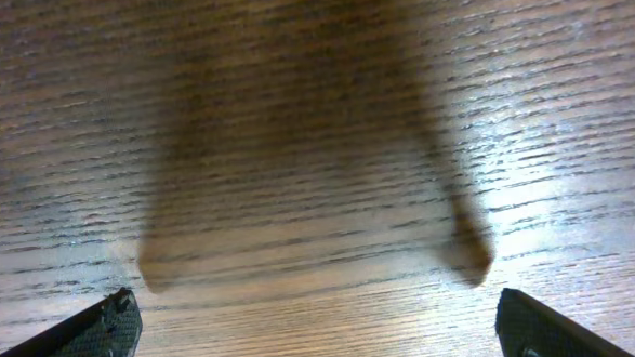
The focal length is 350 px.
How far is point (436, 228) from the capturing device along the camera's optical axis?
9.2 cm

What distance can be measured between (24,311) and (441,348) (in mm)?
133

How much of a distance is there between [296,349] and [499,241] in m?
0.072

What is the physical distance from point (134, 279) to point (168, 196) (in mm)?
32

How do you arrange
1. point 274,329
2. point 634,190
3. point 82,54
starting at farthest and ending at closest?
point 274,329, point 634,190, point 82,54

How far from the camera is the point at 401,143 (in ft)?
0.259

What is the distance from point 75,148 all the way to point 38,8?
0.093ft

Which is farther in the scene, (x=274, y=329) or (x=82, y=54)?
(x=274, y=329)

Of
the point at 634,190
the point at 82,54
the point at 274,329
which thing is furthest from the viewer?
the point at 274,329

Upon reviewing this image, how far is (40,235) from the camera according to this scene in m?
0.088

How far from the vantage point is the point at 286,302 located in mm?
104

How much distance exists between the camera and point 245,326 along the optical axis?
109 millimetres

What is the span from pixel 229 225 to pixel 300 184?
2.2 centimetres

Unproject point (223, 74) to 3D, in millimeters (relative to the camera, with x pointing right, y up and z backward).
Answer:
(-19, 21, -70)

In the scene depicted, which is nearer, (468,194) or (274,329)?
(468,194)

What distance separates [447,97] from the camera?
7.4cm

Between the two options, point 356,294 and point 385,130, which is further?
point 356,294

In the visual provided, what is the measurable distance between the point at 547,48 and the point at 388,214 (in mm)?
48

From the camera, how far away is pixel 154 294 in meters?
0.100

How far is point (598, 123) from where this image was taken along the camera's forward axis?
78 millimetres

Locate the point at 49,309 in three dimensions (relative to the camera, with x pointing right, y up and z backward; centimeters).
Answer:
(-8.1, -4.0, -10.3)

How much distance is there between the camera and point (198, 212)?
0.283 ft

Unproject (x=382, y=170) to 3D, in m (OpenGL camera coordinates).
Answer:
(0.015, 0.002, -0.082)
